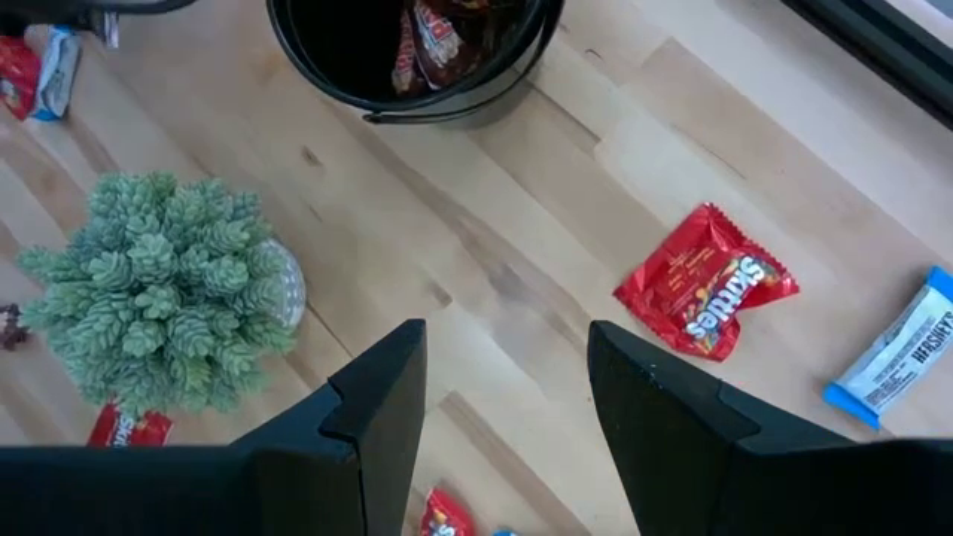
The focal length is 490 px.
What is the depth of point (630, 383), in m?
0.083
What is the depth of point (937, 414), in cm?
26.6
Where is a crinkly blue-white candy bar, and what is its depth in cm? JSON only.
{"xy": [912, 344], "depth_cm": 25.8}
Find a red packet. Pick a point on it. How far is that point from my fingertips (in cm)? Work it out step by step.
Where the fingertips would meet: at (521, 347), depth ≈ 10.9 cm
Red packet: at (709, 276), depth ≈ 28.4 cm
Forward = object depth - fingertip depth = 28.4 - 10.9 = 17.5 cm
Right of the fingertips ≈ 12.8 cm
Down from the fingertips ≈ -1.2 cm
Distance = sqrt(forward^2 + right^2 + down^2) = sqrt(17.5^2 + 12.8^2 + (-1.2)^2) = 21.7 cm
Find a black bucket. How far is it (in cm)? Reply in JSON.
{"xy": [338, 34], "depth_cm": 28.5}
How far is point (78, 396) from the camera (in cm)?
42.7
